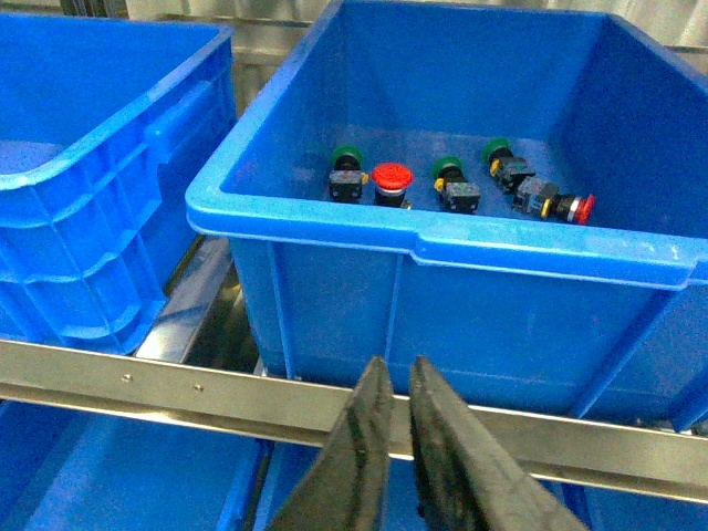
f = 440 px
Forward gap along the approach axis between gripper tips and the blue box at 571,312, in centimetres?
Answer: 11.7 cm
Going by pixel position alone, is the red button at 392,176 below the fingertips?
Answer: no
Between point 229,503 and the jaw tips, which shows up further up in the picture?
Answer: the jaw tips
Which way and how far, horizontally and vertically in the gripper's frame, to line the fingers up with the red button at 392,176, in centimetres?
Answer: 3.3 cm right, then 7.8 cm down
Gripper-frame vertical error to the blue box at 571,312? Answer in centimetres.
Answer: 6.8 cm down
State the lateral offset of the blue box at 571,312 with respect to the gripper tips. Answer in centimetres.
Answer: 10.8 cm right
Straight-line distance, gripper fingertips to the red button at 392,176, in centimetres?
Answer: 39.4 cm
